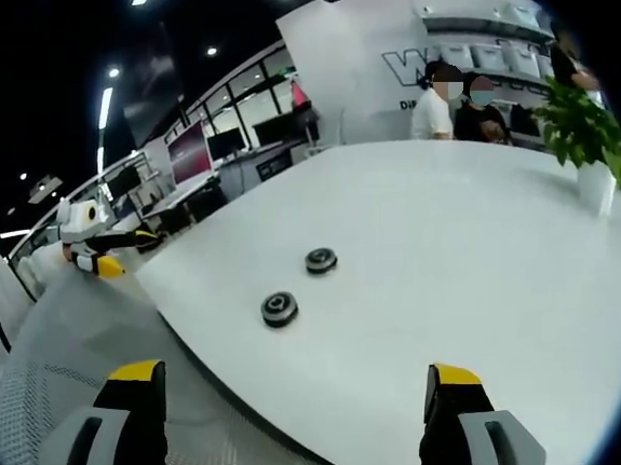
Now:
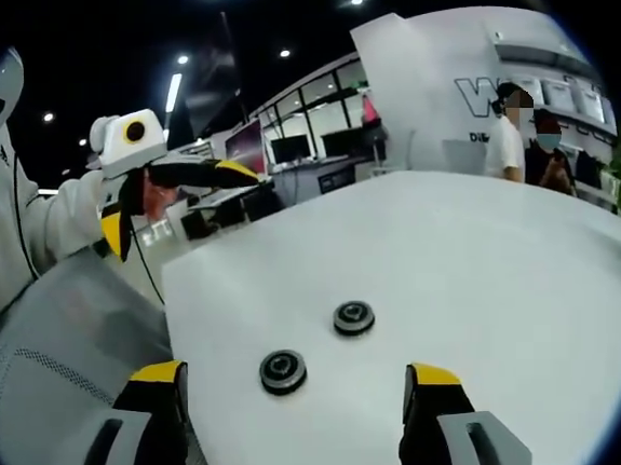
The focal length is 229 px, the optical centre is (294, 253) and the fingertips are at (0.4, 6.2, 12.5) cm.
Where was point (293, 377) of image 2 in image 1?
[288, 309]
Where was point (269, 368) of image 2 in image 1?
[268, 306]
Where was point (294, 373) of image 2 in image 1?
[288, 306]
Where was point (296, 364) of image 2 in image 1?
[288, 299]
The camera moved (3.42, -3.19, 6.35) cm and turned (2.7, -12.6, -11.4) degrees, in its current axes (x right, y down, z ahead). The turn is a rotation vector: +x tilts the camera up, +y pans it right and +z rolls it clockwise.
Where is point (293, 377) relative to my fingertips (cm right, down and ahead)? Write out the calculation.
In image 1: (288, 309)
Lens distortion: too large to triangulate
Estimated depth: about 17.2 cm
Right of the camera: about -0.1 cm
Down from the camera: about 10.4 cm
From the fingertips = (right, down, depth) - fingertips = (-0.1, 10.4, 17.2) - (0.4, 6.2, 12.5) = (-0.5, 4.2, 4.7) cm
Is that point where the fingertips would close? no
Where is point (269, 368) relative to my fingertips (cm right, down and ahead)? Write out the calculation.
In image 1: (268, 306)
Lens distortion: too large to triangulate
Estimated depth: about 18.4 cm
Right of the camera: about -2.2 cm
Down from the camera: about 10.3 cm
From the fingertips = (right, down, depth) - fingertips = (-2.2, 10.3, 18.4) - (0.4, 6.2, 12.5) = (-2.6, 4.1, 5.9) cm
Is that point where the fingertips would close? no
